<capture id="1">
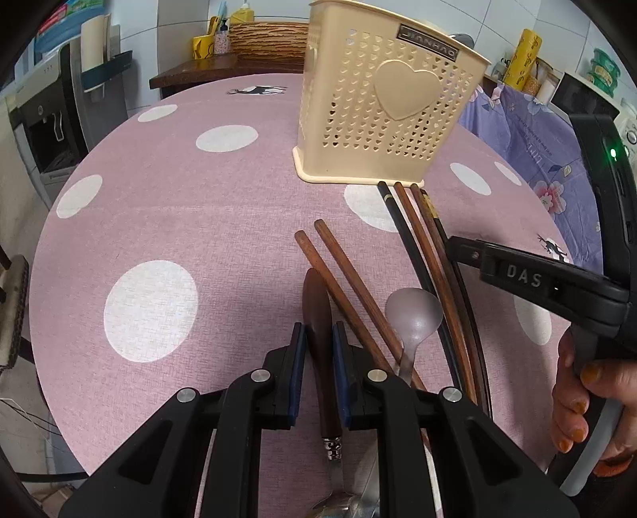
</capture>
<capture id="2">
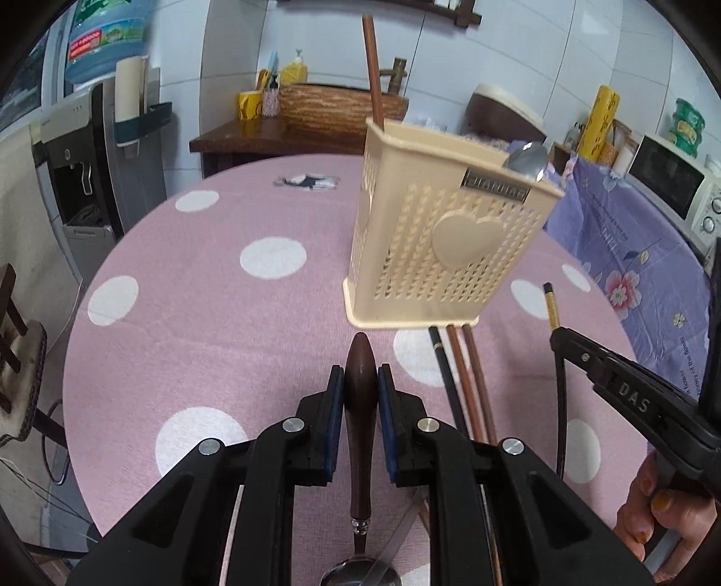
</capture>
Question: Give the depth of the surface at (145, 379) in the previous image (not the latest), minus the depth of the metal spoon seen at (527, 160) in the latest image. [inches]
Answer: -3.1 in

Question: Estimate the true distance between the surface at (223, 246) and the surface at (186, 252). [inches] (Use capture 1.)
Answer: 1.0 in

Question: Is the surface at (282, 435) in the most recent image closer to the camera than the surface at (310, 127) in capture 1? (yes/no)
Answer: Yes

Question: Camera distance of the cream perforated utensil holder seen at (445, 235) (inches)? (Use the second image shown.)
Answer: 6.6 in

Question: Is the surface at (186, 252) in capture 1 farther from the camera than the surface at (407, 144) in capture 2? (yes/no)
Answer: Yes

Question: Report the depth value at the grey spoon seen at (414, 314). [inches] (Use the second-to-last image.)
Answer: 5.6 in

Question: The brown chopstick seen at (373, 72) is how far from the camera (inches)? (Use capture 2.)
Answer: 5.4 in

